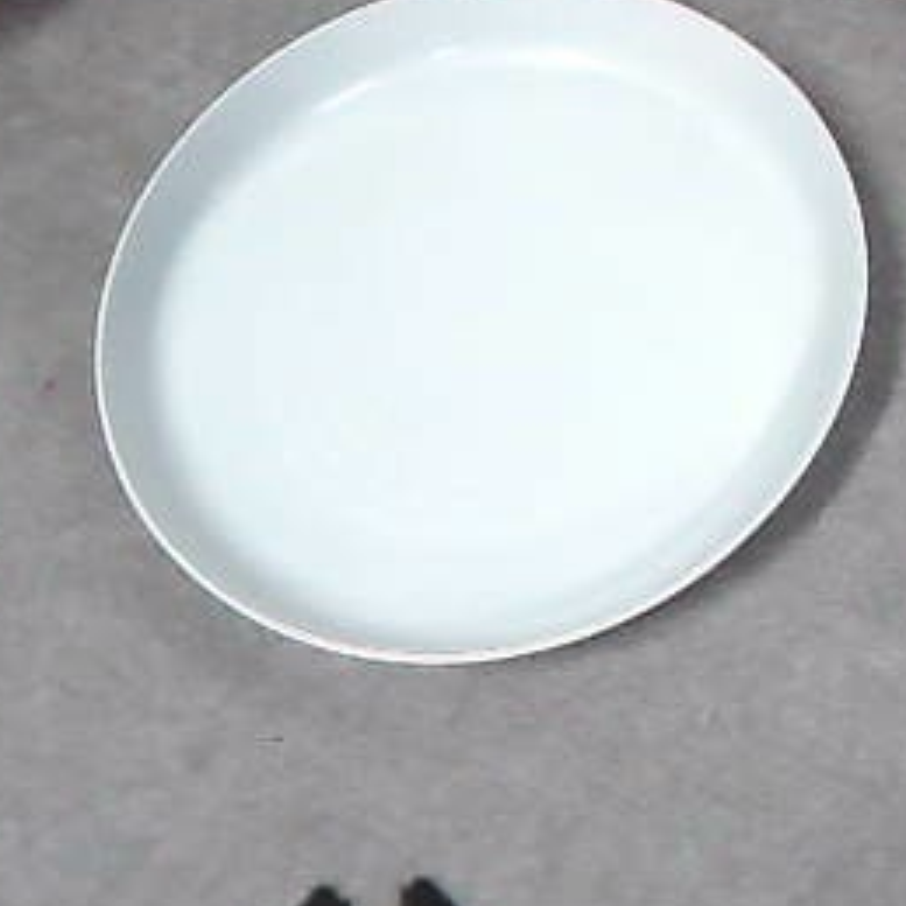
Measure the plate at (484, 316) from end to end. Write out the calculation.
Physical size ≈ 18.6 cm
Edges: (209, 589), (751, 47)
Size in pixels = √((751 - 209)² + (589 - 47)²) = 767 px
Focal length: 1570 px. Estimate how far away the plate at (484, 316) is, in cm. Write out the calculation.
Distance = focal length × physical size / size in pixels = 1570 × 18.6 / 767 = 38.1 cm
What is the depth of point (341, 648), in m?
0.35
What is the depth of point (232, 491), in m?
0.39
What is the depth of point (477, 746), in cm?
35.2
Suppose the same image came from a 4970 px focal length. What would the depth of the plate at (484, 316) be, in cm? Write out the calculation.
Distance = focal length × physical size / size in pixels = 4970 × 18.6 / 767 = 120.5 cm
